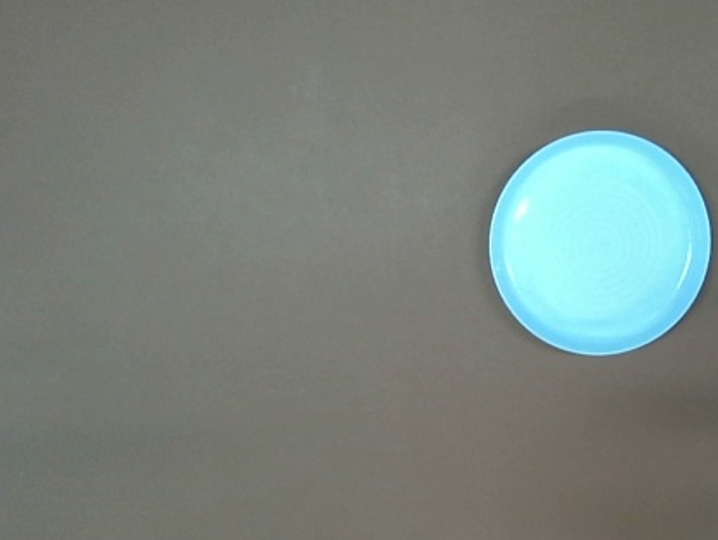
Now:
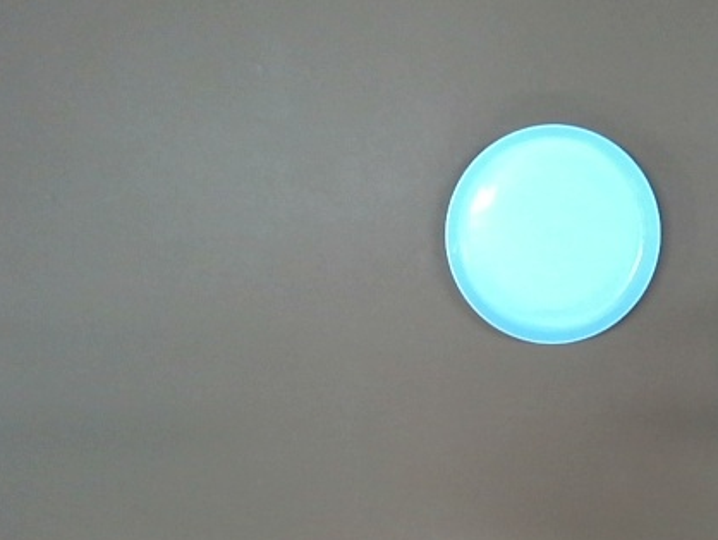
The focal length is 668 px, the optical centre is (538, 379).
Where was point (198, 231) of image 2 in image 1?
[239, 256]
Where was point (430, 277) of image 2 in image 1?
[474, 292]
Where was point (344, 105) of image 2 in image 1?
[381, 122]
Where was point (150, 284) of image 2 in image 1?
[193, 312]
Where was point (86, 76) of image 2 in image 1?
[123, 107]
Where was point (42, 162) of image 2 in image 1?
[83, 195]
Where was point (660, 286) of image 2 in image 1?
[710, 290]
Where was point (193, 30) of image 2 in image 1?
[227, 54]
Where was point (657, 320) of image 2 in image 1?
[708, 325]
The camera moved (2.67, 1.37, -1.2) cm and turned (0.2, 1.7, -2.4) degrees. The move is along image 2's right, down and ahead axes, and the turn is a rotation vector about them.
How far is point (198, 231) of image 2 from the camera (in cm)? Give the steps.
In image 1: (239, 256)
Lens distortion: small
Without the rotation = (239, 256) rotated by (-0.2, -1.7, 2.4) degrees = (221, 244)
Disparity in x = 221 − 198 = 23 px
Pixels from centre = 221 − 538 = -317 px
Depth = (focal length × move right − pixels from centre × move ahead) / disparity = (668 × 2.67 − (-317) × (-1.2)) / 23 = (1783.56 − 380.4) / 23 = 1403.16 / 23 = 61.0 cm
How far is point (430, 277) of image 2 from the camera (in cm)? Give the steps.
In image 1: (474, 292)
Lens distortion: small
Without the rotation = (474, 292) rotated by (-0.2, -1.7, 2.4) degrees = (458, 291)
Disparity in x = 458 − 430 = 28 px
Pixels from centre = 458 − 538 = -80 px
Depth = (focal length × move right − pixels from centre × move ahead) / disparity = (668 × 2.67 − (-80) × (-1.2)) / 28 = (1783.56 − 96) / 28 = 1687.56 / 28 = 60.3 cm
